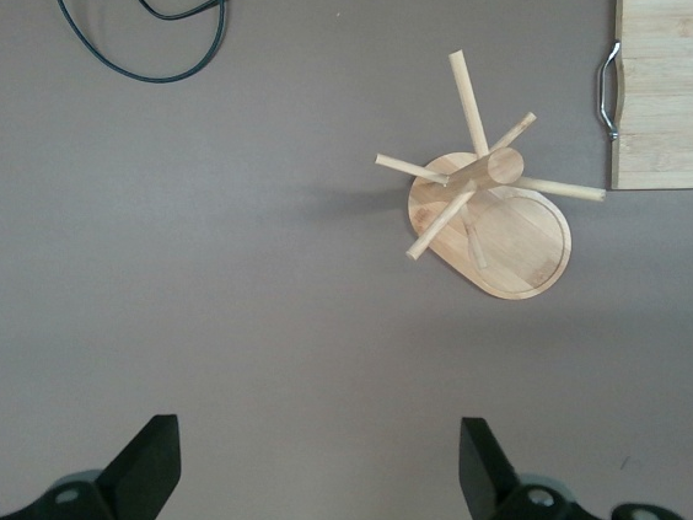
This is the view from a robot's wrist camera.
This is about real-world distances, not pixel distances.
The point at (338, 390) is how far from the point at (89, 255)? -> Roughly 37.3 centimetres.
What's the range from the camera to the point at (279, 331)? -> Roughly 62.3 centimetres.
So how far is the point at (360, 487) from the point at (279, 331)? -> Roughly 23.8 centimetres.
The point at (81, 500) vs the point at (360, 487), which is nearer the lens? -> The point at (81, 500).
